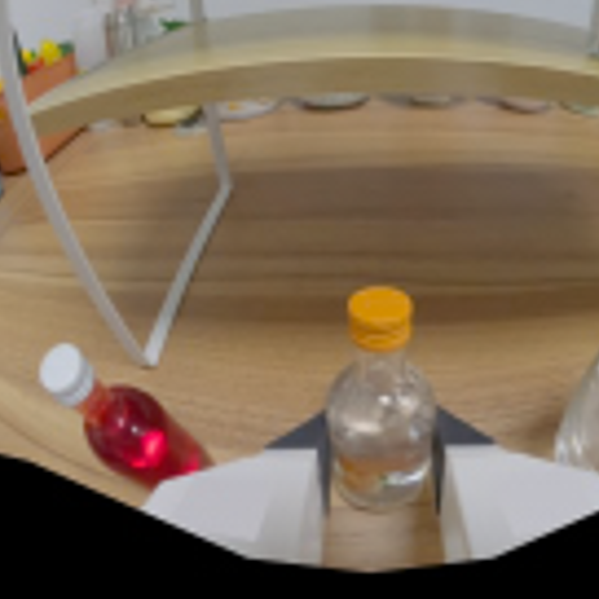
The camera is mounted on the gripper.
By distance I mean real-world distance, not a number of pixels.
(1) Can you measure the spot at pixel (x=596, y=6) to the spot at pixel (x=504, y=354)?
Solution: 183 mm
(2) distance from camera to the spot at pixel (x=81, y=218)?
Solution: 357 mm
(3) Quick one: depth of the spot at pixel (x=596, y=6)?
Solution: 77 mm
(4) For the log: distance between the spot at pixel (x=257, y=191) and the spot at pixel (x=231, y=121)?
Solution: 209 mm
(5) How far apart are the spot at pixel (x=81, y=218) and the spot at pixel (x=147, y=195) in real space, point to point?
Solution: 82 mm
(6) Give me the depth of the spot at pixel (x=504, y=354).
Solution: 194 mm
(7) Which one is closer to the lens, the spot at pixel (x=147, y=195) or the spot at pixel (x=187, y=253), in this image?
Solution: The spot at pixel (x=187, y=253)
